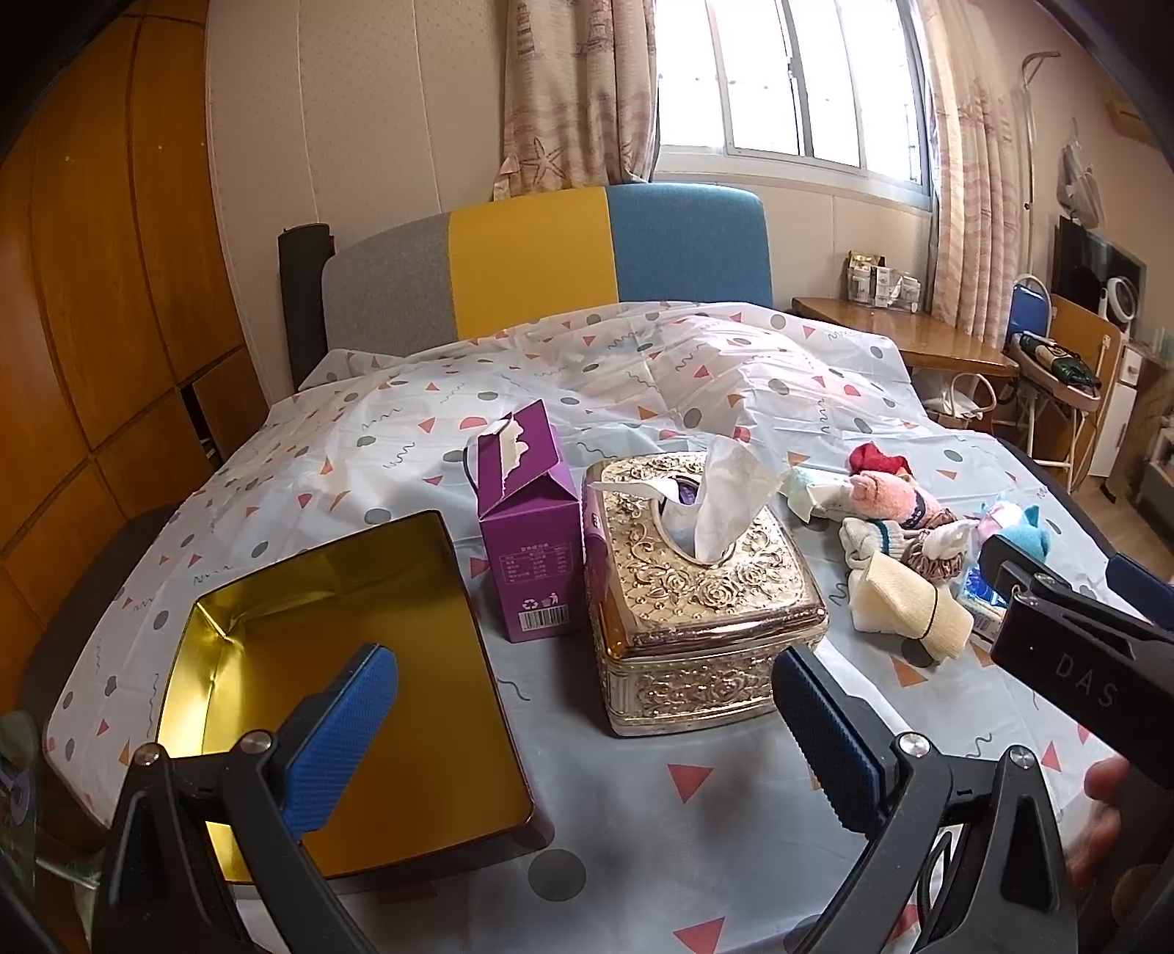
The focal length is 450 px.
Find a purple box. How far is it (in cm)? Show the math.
Location: (532, 528)
Edges: (482, 532), (579, 511)
Apparent size = √((579 - 482)² + (532 - 511)²) = 99 px
Physical size ≈ 5.8 cm
Distance from the camera = focal length · physical size / apparent size = 450 · 5.8 / 99 = 26.4 cm
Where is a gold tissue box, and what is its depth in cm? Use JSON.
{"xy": [690, 637], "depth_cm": 20.2}
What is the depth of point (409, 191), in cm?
99.2
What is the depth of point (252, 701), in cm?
28.2
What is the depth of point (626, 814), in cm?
21.5
